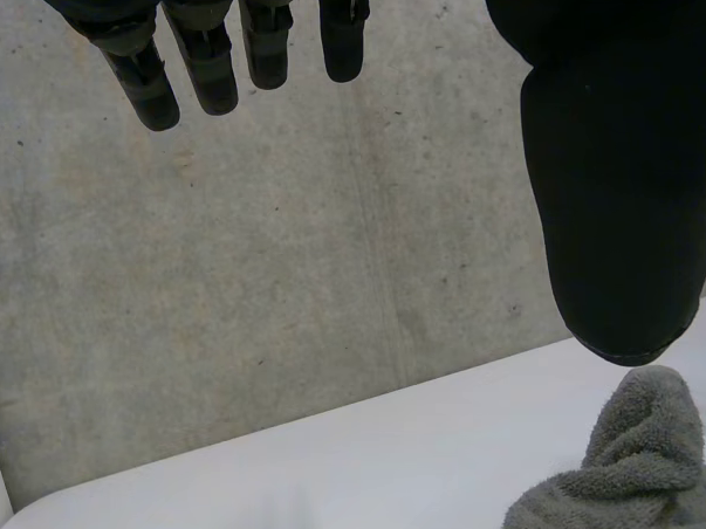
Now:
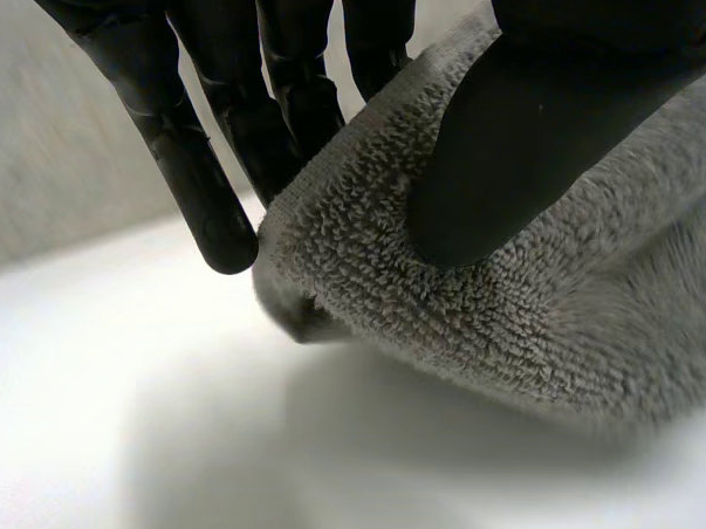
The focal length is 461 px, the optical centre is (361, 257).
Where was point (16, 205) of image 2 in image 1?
[260, 391]
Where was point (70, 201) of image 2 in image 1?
[295, 389]
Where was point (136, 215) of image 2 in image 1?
[340, 401]
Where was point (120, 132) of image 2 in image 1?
[336, 335]
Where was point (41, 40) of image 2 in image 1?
[294, 273]
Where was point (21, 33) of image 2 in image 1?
[283, 269]
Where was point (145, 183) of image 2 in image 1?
[350, 375]
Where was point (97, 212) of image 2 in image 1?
[312, 397]
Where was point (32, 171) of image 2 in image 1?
[273, 365]
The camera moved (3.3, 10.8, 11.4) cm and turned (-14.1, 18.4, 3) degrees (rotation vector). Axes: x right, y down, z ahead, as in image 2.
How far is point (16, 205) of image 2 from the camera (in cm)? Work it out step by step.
Same point in image 1: (260, 391)
Lens distortion: small
Without the rotation = (260, 391) rotated by (14.1, -18.4, -3) degrees = (100, 292)
Shift in y = 292 − 205 = 87 px
Pixels from centre = 292 − 257 = 35 px
Depth = (focal length × move down − pixels from centre × move ahead) ÷ shift = (461 × 10.8 − 35 × 11.4) ÷ 87 = (4978.8 − 399) ÷ 87 = 4579.8 ÷ 87 = 52.6 cm
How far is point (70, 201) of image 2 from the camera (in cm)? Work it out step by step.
Same point in image 1: (295, 389)
Lens distortion: small
Without the rotation = (295, 389) rotated by (14.1, -18.4, -3) degrees = (141, 286)
Shift in y = 286 − 201 = 85 px
Pixels from centre = 286 − 257 = 29 px
Depth = (focal length × move down − pixels from centre × move ahead) ÷ shift = (461 × 10.8 − 29 × 11.4) ÷ 85 = (4978.8 − 330.6) ÷ 85 = 4648.2 ÷ 85 = 54.7 cm
